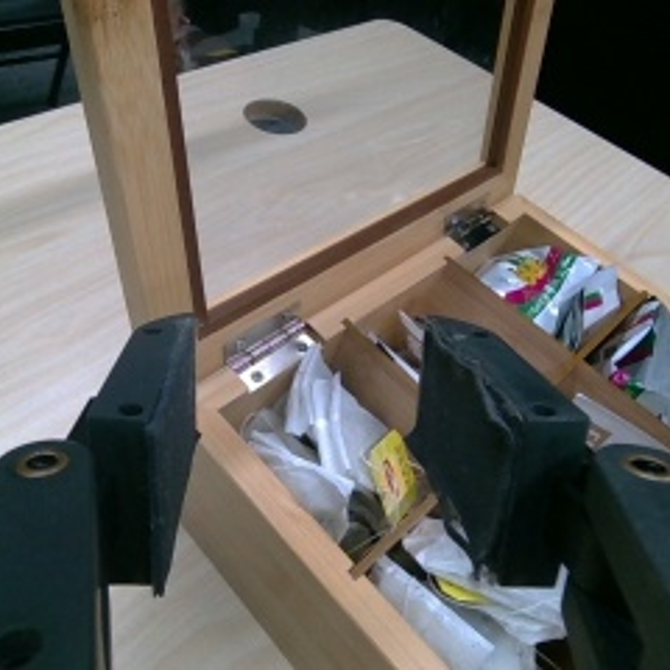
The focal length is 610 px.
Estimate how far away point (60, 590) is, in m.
0.05
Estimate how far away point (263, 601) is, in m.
0.22
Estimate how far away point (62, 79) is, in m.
1.45
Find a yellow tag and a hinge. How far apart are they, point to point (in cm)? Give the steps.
Yellow tag: pixel (392, 473), depth ≈ 21.8 cm
Hinge: pixel (266, 353), depth ≈ 22.7 cm
Gap across the image ≈ 6.2 cm
Depth gap = 22.7 - 21.8 = 0.9 cm
Total distance = √(gap across the image² + depth gap²) = √(6.2² + 0.9²) = 6.3 cm
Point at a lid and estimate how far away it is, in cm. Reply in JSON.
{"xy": [291, 152], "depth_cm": 21.3}
